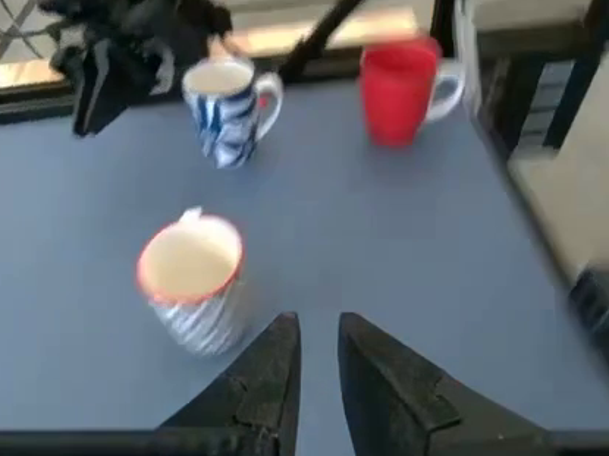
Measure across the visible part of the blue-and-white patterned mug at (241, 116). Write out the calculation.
Physical span ≈ 11.3 cm
Edge pixels: (222, 58), (253, 150)
Apparent span = sqrt((253 - 222)^2 + (150 - 58)^2) = 97 px
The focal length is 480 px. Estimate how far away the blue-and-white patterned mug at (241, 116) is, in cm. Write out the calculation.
Distance = focal length * physical span / apparent span = 480 * 11.3 / 97 = 55.9 cm
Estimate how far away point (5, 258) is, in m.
0.54
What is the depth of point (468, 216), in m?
0.52
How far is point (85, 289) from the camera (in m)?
0.50
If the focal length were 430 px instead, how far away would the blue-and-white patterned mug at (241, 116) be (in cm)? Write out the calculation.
Distance = focal length * physical span / apparent span = 430 * 11.3 / 97 = 50.1 cm
